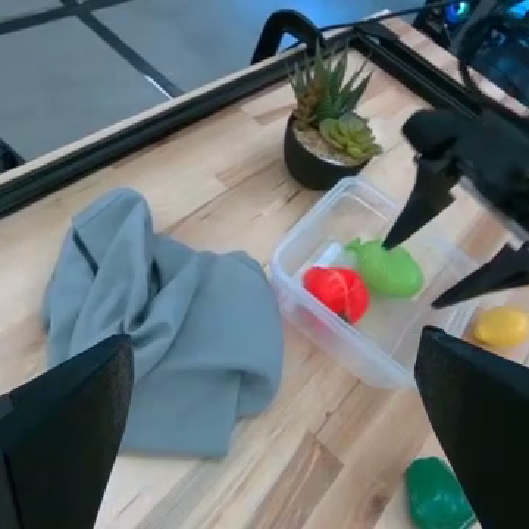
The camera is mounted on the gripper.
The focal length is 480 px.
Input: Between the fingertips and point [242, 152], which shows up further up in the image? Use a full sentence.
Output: Point [242, 152] is further up in the image.
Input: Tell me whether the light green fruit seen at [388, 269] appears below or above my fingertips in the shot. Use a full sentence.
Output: In the shot, the light green fruit seen at [388, 269] is above the fingertips.
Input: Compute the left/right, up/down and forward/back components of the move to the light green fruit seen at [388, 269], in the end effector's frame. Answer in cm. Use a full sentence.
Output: In the end effector's own frame, reaching the light green fruit seen at [388, 269] takes a move of 14.5 centimetres right, 10.3 centimetres down and 34.1 centimetres forward.
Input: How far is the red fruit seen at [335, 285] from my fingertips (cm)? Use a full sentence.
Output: From the fingertips, the distance to the red fruit seen at [335, 285] comes to 32.0 centimetres.
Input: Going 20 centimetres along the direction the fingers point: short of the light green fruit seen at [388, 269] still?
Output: Yes.
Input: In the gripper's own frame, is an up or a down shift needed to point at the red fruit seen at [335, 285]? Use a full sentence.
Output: To aim directly at the red fruit seen at [335, 285], the end effector must shift, in its own frame, down.
